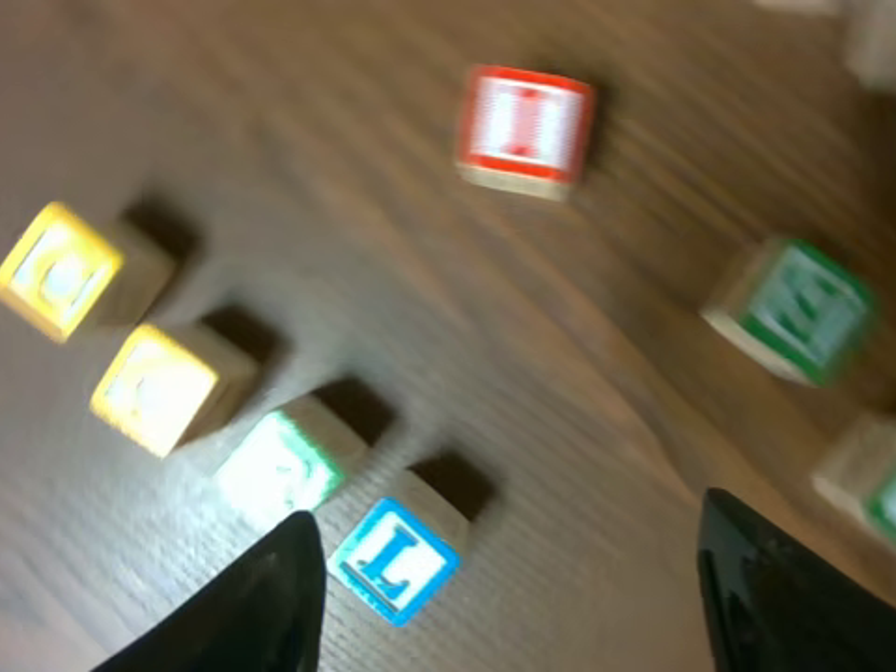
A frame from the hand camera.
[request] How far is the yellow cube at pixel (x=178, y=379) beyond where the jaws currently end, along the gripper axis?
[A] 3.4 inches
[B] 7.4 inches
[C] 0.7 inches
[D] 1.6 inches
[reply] [A]
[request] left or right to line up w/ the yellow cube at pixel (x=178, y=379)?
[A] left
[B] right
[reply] [A]
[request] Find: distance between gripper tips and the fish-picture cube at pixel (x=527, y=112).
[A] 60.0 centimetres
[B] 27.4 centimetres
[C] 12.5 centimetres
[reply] [C]
